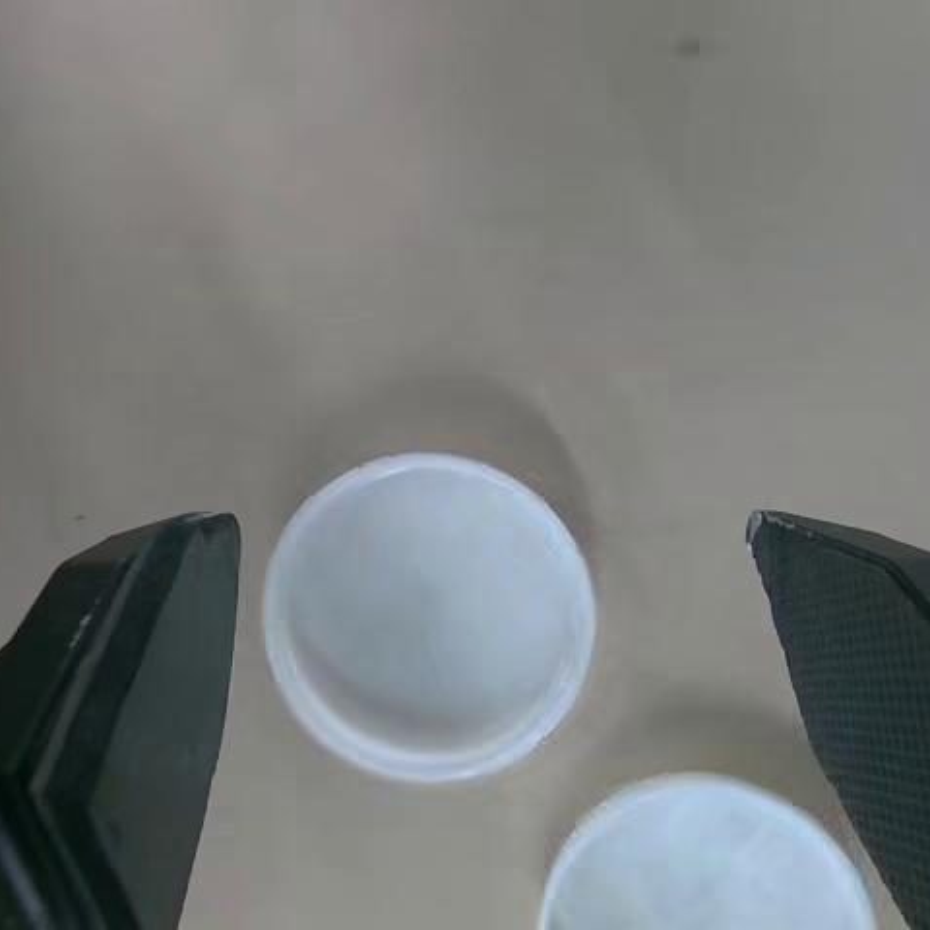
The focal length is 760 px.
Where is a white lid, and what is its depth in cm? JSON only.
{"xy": [431, 619], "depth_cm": 13.5}
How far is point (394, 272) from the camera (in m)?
0.147
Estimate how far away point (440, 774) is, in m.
0.130
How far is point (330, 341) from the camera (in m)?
0.145
